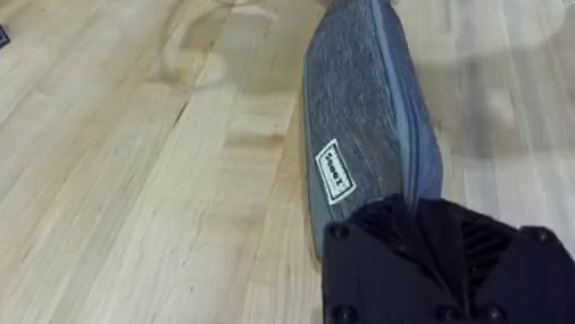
Question: depth of the spot at (500, 111)
Give it in m. Roughly is fine. Just the number.
Answer: 0.33

Question: quick check: the spot at (568, 79) or the spot at (494, 15) closer to cam?
Answer: spot at (568, 79)

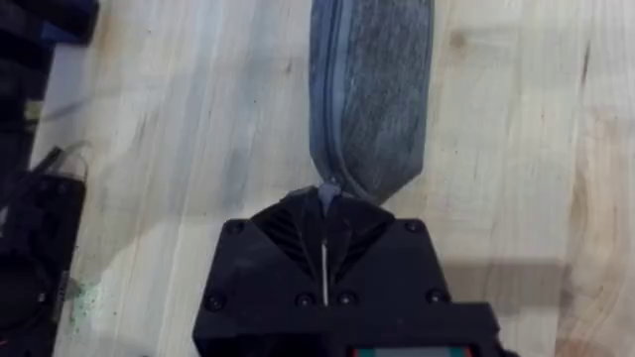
Question: depth of the spot at (615, 66)
Give it in m. Roughly is fine. Just the number.
Answer: 0.24

Question: quick check: the spot at (65, 162) or the spot at (531, 29) closer to cam?
Answer: spot at (531, 29)

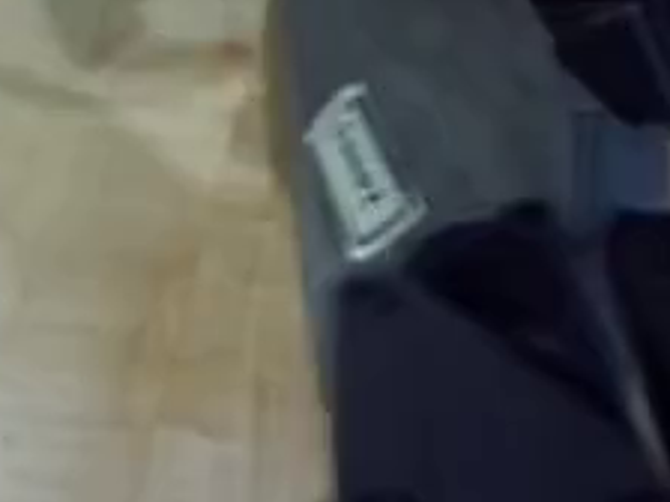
Question: depth of the spot at (279, 488)
Give it in m. Roughly is fine. Just the number.
Answer: 0.25

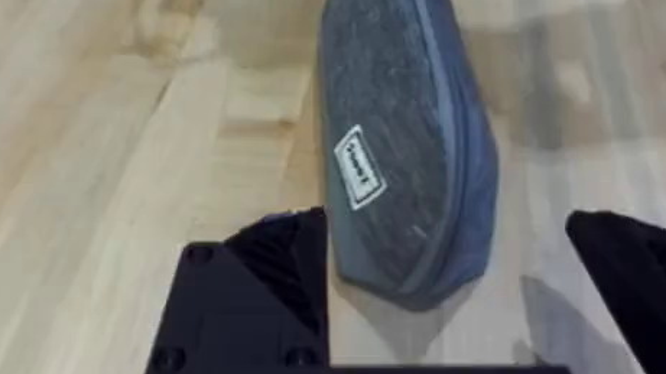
Question: depth of the spot at (136, 143)
Give it in m. Roughly is fine. Just the number.
Answer: 0.31

